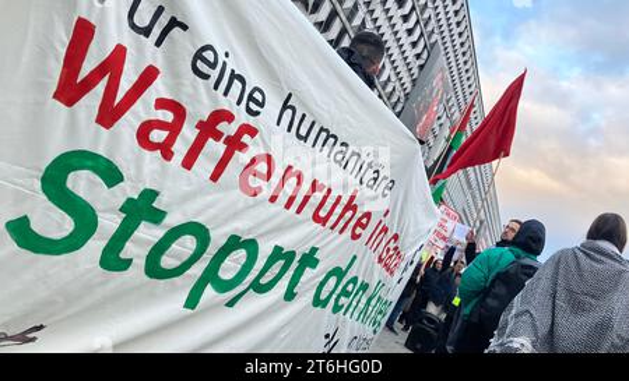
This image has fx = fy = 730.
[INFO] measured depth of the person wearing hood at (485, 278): 4.63 m
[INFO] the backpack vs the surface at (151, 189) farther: the backpack
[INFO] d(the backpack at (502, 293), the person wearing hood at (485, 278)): 0.21 m
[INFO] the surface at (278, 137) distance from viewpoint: 3.04 m
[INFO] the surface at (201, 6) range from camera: 2.70 m
